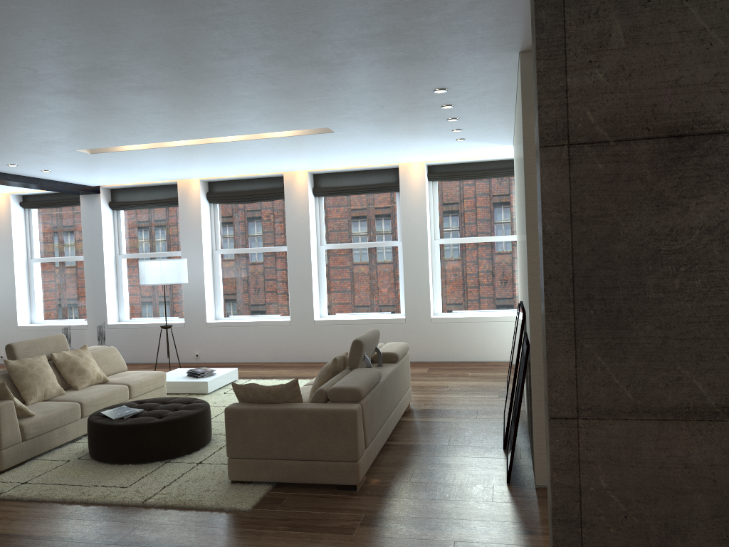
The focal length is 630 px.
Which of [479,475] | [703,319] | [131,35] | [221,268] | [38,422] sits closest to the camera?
[703,319]

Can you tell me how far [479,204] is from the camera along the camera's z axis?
967 centimetres

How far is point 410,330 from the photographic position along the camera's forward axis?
378 inches

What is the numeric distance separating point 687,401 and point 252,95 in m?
4.03

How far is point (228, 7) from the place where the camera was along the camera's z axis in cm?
333

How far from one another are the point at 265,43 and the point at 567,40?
2183 millimetres

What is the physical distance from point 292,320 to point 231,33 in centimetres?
667

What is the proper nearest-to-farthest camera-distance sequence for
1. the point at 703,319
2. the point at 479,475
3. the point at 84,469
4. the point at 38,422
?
1. the point at 703,319
2. the point at 479,475
3. the point at 84,469
4. the point at 38,422

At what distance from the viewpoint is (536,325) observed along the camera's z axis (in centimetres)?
434

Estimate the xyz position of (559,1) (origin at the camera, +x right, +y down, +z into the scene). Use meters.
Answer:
(0.71, -0.99, 2.29)

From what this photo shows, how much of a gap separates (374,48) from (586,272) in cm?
242

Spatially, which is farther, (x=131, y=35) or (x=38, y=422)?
(x=38, y=422)

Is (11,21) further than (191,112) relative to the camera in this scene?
No

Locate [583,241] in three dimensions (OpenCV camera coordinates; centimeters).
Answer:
(80, -12, 231)

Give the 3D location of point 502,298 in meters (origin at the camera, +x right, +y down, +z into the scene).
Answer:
(2.11, 0.37, 9.61)

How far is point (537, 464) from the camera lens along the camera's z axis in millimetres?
4378

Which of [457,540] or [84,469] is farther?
[84,469]

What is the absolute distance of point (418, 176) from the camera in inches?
373

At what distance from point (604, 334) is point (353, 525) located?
228cm

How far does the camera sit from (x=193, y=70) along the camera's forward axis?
439cm

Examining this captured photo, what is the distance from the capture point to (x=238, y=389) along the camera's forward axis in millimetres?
4705

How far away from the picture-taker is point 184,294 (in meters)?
10.4

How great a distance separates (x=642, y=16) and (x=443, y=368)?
712cm
